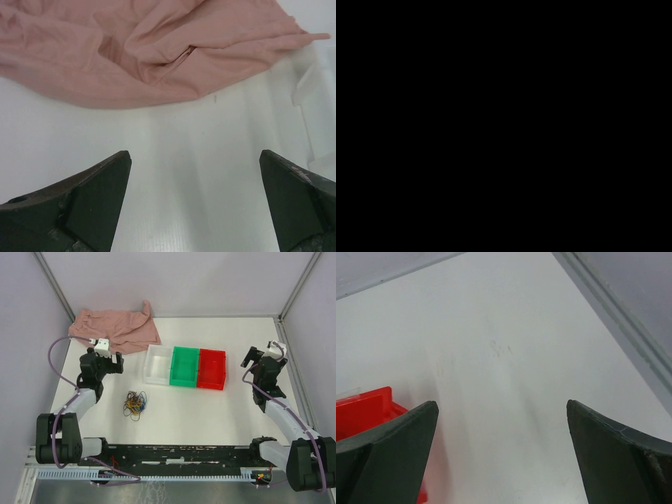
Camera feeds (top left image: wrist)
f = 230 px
In this image, the depth of the pink cloth at pixel [129, 47] is roughly 0.291 metres.
To grasp the pink cloth at pixel [129, 47], the jaws have to slide left.
